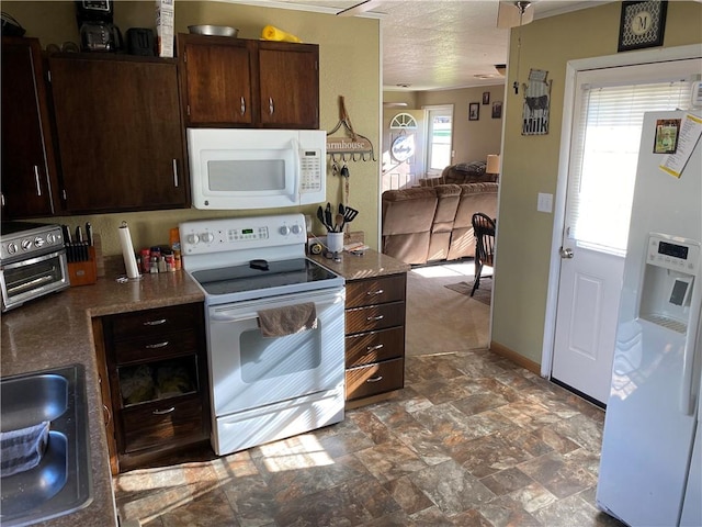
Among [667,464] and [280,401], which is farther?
[280,401]

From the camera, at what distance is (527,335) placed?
363 cm

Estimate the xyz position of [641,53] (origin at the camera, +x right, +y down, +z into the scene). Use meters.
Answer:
(1.48, -1.07, 2.66)

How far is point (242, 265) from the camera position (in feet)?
9.70

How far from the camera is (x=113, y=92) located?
2391mm

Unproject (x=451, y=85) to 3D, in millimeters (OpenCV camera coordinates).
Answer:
(1743, -3095, 9062)

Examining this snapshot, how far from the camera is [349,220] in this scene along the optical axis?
10.8 ft

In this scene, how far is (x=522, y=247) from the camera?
358 cm

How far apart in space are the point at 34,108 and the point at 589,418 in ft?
10.7

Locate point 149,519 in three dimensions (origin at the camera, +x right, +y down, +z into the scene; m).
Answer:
(-0.86, 1.10, 2.24)

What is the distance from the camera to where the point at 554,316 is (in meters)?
3.42

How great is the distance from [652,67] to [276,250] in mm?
2196

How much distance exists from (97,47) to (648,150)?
7.77ft

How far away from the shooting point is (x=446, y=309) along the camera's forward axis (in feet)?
15.8

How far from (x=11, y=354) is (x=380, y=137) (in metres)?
2.41

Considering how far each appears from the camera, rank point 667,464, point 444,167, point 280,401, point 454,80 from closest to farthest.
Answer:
point 667,464 → point 280,401 → point 454,80 → point 444,167

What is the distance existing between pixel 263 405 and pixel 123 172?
1.34 meters

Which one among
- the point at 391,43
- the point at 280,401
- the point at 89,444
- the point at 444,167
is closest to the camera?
the point at 89,444

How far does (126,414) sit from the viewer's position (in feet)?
8.09

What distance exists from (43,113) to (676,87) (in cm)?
295

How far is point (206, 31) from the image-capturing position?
2.58m

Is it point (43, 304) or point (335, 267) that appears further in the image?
point (335, 267)

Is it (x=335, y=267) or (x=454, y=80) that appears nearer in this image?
(x=335, y=267)
